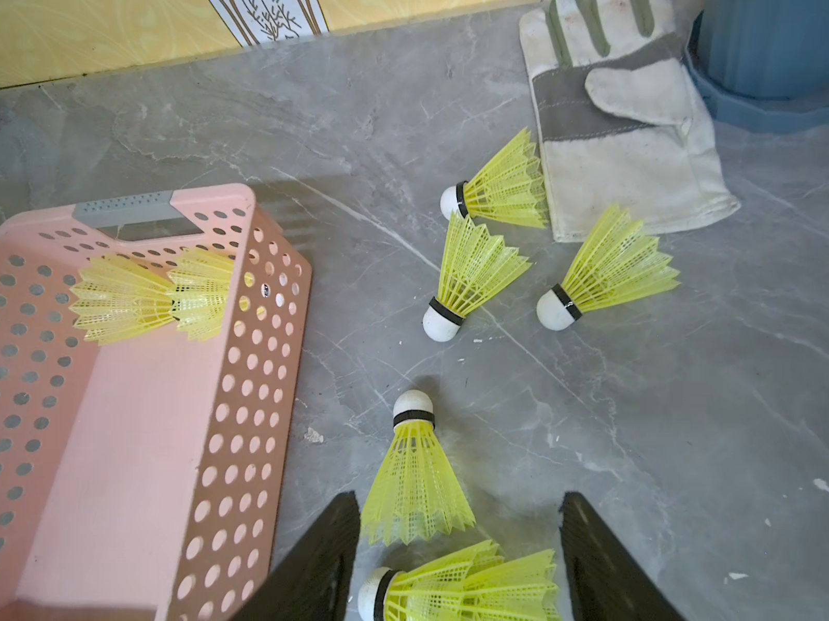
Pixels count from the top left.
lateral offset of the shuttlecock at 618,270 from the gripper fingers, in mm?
right: 97 mm
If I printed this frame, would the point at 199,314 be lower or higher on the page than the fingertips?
higher
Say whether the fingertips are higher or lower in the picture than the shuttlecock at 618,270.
lower
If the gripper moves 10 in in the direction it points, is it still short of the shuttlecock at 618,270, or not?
no
